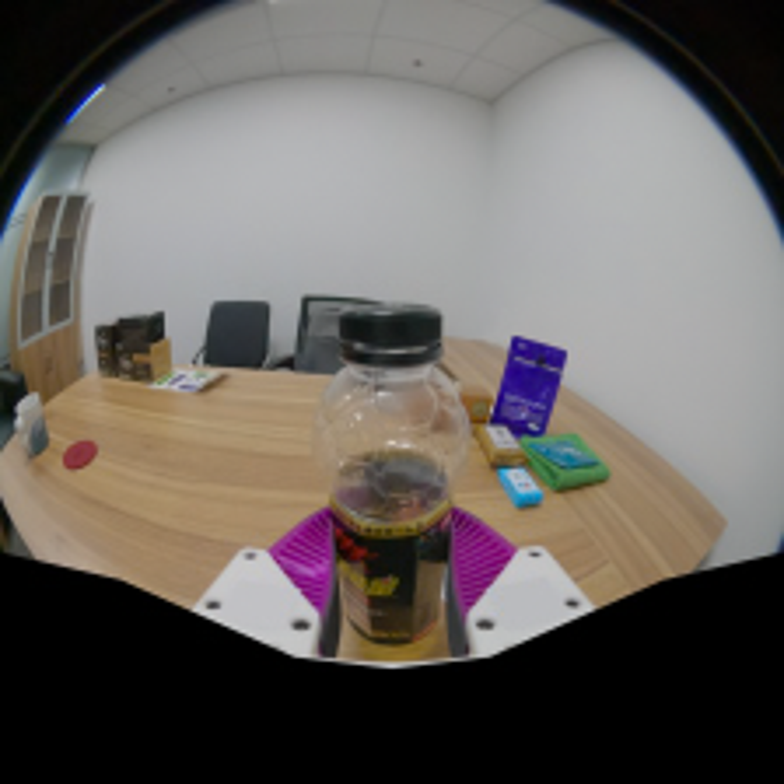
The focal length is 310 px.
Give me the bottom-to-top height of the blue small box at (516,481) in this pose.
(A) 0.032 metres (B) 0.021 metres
(B)
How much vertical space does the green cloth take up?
0.027 metres
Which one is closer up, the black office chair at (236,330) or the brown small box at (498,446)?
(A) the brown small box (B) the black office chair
(A)
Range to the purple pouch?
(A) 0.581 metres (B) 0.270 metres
(A)
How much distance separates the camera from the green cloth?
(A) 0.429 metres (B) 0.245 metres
(A)
